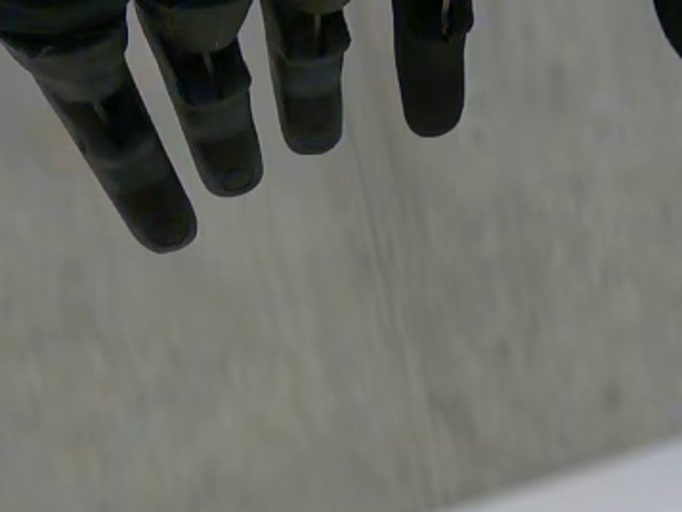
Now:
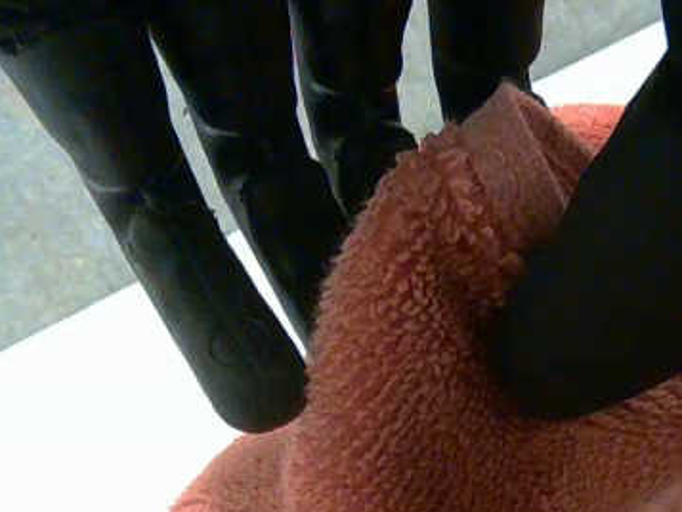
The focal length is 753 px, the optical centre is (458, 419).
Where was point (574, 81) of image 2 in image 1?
[538, 509]
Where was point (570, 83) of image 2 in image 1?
[534, 509]
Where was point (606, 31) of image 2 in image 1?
[567, 463]
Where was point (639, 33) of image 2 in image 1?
[592, 468]
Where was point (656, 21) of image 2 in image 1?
[606, 460]
